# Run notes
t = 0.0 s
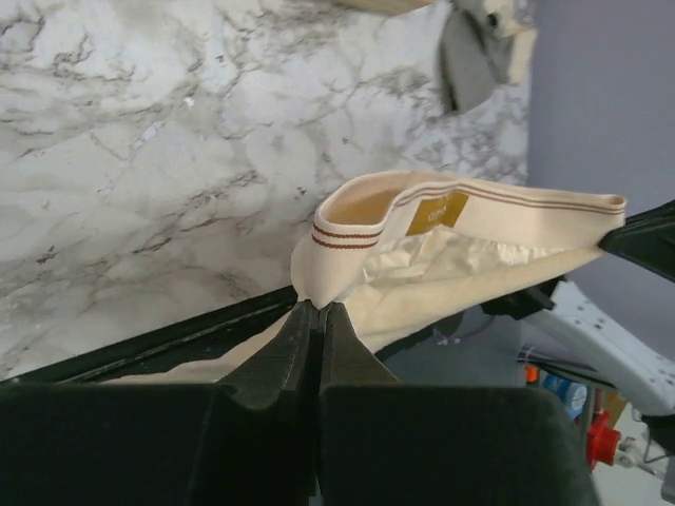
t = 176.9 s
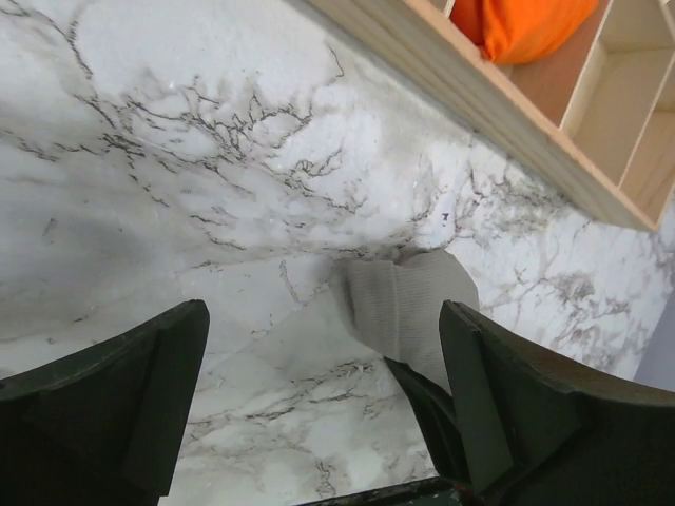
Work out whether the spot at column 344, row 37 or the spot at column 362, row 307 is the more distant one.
The spot at column 362, row 307 is further away.
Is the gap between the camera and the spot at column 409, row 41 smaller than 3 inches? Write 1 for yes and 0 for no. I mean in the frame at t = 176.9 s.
0
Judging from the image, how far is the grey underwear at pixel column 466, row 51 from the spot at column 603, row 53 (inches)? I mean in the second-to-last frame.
Estimated: 11.4 inches.
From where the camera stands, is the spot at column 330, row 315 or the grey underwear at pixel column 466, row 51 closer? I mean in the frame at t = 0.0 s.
The spot at column 330, row 315.
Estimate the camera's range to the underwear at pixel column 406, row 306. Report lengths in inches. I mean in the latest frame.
Its depth is about 8.6 inches.
